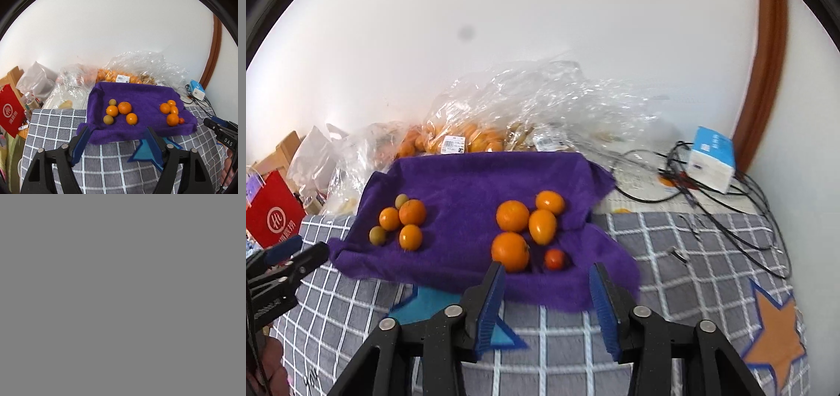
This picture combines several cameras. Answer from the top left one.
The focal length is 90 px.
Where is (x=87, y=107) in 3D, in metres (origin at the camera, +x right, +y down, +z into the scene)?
(-0.084, 0.011, 0.250)

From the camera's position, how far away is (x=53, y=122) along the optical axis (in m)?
0.23

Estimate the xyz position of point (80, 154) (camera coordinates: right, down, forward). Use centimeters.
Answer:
(-3.5, 4.7, 7.0)

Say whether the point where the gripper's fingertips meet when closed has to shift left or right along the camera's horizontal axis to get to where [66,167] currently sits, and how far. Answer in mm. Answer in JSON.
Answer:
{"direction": "left", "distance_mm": 37}

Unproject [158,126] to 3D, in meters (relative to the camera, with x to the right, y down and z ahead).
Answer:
(0.124, 0.068, 0.254)

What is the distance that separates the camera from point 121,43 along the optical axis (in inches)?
14.78

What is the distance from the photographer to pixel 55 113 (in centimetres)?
24.2

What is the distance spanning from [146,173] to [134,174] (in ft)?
0.09

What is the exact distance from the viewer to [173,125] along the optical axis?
0.766ft

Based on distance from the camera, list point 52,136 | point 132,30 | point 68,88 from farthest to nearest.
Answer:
point 132,30 > point 68,88 > point 52,136

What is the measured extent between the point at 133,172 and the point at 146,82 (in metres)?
0.35

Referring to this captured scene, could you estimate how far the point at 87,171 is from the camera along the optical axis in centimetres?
15.3

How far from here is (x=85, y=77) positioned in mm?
330

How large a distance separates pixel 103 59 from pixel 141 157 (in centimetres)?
45.2

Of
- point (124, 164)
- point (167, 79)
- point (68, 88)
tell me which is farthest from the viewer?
point (167, 79)

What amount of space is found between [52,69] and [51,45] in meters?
0.16

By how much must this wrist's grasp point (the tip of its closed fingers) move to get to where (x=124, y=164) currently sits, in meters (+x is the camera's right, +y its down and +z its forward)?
(0.017, 0.104, 0.046)

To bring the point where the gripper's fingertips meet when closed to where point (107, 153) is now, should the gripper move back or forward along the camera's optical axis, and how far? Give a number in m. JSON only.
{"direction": "forward", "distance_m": 0.064}

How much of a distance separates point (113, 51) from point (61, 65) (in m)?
0.31

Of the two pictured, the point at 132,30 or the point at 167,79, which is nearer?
the point at 132,30

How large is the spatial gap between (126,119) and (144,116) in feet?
0.22

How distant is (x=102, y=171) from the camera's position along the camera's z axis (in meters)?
0.16

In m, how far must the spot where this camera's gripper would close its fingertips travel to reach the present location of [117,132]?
0.07

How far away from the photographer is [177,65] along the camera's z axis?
1.223ft

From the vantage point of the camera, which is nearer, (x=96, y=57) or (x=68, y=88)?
(x=68, y=88)

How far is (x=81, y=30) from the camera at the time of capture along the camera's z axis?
0.31 metres
